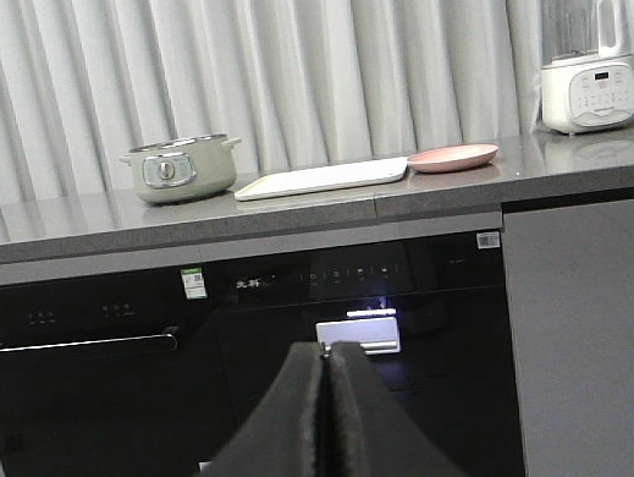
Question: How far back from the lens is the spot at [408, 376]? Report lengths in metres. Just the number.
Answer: 1.2

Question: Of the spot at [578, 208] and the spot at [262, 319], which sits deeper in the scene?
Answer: spot at [262, 319]

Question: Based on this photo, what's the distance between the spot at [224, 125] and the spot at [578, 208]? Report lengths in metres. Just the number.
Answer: 1.1

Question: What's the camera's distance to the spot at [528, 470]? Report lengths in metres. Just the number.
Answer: 1.2

